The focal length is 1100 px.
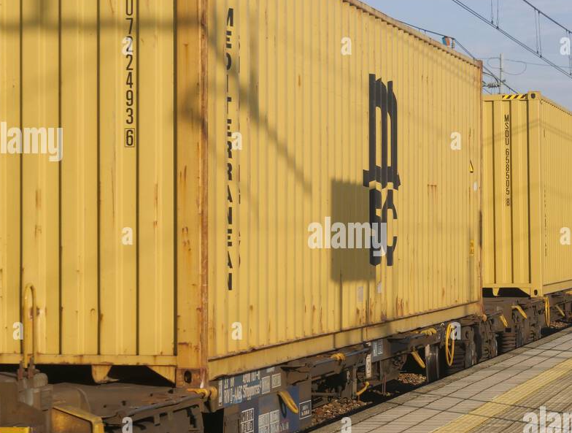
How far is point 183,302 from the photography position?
7.41m

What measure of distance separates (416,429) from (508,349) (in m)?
8.01

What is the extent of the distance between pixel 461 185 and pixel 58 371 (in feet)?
25.8

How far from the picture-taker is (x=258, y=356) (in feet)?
27.9

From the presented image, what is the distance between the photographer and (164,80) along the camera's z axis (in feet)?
24.8

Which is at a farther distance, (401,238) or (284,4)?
(401,238)

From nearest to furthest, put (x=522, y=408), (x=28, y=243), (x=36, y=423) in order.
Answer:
1. (x=36, y=423)
2. (x=28, y=243)
3. (x=522, y=408)

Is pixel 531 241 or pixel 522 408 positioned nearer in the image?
pixel 522 408

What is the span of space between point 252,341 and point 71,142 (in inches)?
80.0

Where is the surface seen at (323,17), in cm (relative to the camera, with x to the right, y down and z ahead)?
(34, -179, 1002)

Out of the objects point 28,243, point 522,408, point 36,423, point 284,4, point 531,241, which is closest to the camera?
point 36,423

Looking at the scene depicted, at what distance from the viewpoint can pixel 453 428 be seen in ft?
32.3

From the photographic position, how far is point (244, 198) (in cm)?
826

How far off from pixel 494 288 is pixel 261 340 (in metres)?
9.88

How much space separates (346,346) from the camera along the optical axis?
34.6 ft

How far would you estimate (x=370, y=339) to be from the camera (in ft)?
36.5

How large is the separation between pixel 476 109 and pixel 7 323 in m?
9.33

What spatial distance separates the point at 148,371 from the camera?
7.57 metres

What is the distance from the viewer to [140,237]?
7.53m

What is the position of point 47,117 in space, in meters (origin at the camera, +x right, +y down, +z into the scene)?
(-1.61, -0.67, 7.63)

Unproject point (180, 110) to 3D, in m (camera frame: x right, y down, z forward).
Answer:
(-0.71, -0.71, 7.51)

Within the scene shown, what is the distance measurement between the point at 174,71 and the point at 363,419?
449cm

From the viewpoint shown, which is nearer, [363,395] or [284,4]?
[284,4]
